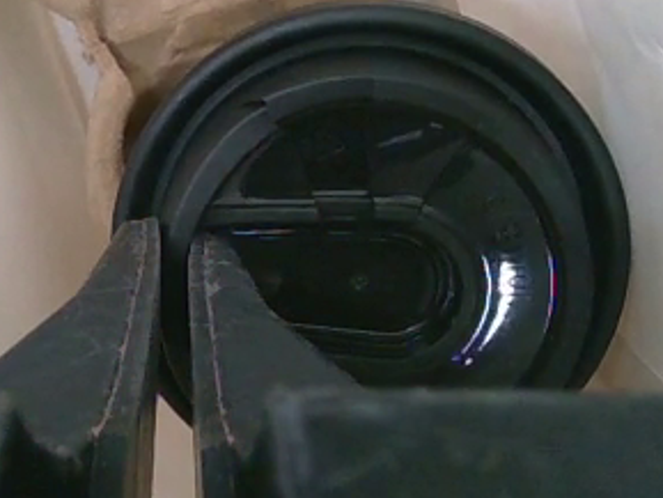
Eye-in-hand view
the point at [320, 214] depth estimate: 151 millimeters
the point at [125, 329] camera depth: 98 millimeters
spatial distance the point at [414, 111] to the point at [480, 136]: 11 millimeters
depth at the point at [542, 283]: 159 millimeters
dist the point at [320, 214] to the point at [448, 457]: 117 millimeters
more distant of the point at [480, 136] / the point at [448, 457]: the point at [480, 136]
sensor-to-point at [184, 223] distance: 145 millimeters
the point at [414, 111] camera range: 149 millimeters
